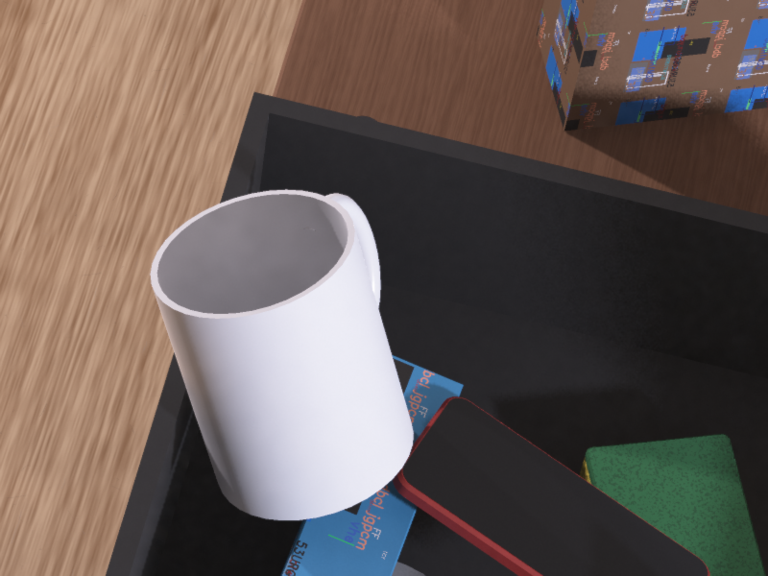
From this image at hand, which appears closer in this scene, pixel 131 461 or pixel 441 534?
pixel 441 534

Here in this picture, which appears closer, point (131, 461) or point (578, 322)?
point (578, 322)

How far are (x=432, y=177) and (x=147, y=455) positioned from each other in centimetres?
21.3

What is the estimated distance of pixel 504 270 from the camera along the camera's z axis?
65.70 inches

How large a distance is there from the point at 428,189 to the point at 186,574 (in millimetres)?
212

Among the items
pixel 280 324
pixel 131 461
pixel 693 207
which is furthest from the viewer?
pixel 131 461

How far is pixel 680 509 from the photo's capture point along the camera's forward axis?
5.295 feet

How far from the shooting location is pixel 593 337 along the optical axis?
1.698 meters

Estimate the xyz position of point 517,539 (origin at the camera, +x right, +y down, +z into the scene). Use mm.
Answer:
(59, 110, 1527)

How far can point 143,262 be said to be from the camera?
2.525 meters

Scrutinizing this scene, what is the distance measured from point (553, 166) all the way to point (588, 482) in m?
0.150

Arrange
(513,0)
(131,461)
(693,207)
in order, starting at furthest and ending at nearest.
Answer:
(131,461)
(513,0)
(693,207)

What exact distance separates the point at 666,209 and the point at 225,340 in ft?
0.837

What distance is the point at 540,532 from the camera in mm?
1535

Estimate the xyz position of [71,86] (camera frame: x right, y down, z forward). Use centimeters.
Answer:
(-23.5, -15.1, 260.4)

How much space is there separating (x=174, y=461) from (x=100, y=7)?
114.1cm

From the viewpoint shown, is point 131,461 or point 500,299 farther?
point 131,461

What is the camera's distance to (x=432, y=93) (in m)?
1.773

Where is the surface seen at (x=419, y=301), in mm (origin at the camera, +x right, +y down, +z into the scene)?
(17, 7, 1698)

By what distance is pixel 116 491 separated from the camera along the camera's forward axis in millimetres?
2419

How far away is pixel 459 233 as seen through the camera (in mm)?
1652

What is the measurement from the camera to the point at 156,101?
2.605m

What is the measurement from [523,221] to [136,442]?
0.856 m
